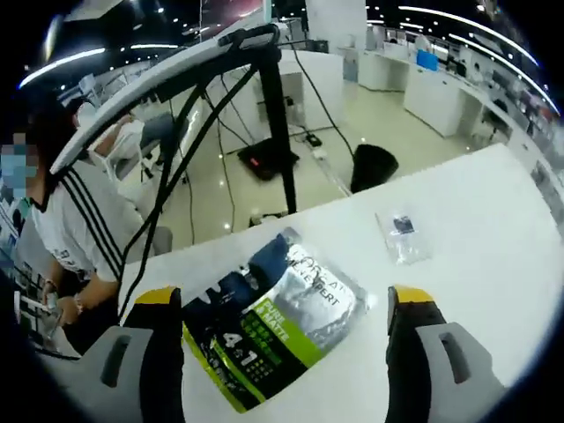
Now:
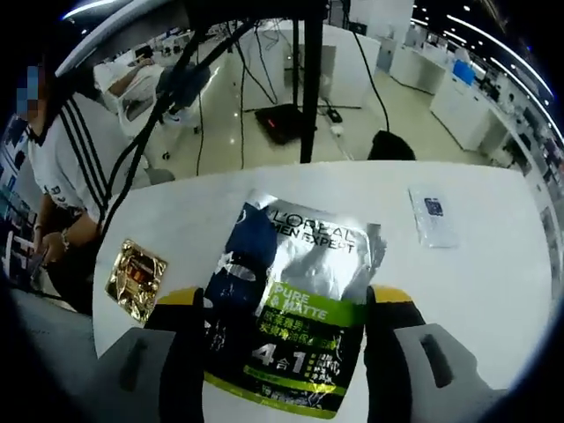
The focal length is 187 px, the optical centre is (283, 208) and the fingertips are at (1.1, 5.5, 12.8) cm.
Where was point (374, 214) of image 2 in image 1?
[345, 250]
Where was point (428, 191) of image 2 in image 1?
[397, 212]
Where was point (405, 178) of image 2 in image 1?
[372, 206]
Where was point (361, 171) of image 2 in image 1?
[331, 214]
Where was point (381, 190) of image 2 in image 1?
[350, 227]
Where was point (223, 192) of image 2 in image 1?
[217, 257]
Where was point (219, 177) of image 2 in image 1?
[212, 244]
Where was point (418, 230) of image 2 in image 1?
[388, 252]
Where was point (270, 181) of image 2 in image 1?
[253, 243]
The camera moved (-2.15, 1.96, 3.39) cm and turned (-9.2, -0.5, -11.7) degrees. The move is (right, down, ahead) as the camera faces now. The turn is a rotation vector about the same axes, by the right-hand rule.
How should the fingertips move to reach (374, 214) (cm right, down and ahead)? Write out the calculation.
Same point in image 1: (345, 250)
Lens distortion: too large to triangulate
Estimated depth ~ 14.5 cm
Right of the camera ~ 7.7 cm
Down from the camera ~ 0.5 cm
From the fingertips = (right, down, depth) - fingertips = (7.7, 0.5, 14.5) - (1.1, 5.5, 12.8) = (6.6, -5.0, 1.7) cm
If I closed now, would that point be between the fingertips? no
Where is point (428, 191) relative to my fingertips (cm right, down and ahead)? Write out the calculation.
Same point in image 1: (397, 212)
Lens distortion: too large to triangulate
Estimated depth ~ 15.7 cm
Right of the camera ~ 15.7 cm
Down from the camera ~ -1.8 cm
From the fingertips = (right, down, depth) - fingertips = (15.7, -1.8, 15.7) - (1.1, 5.5, 12.8) = (14.6, -7.3, 2.9) cm
If I closed now, would that point be between the fingertips? no
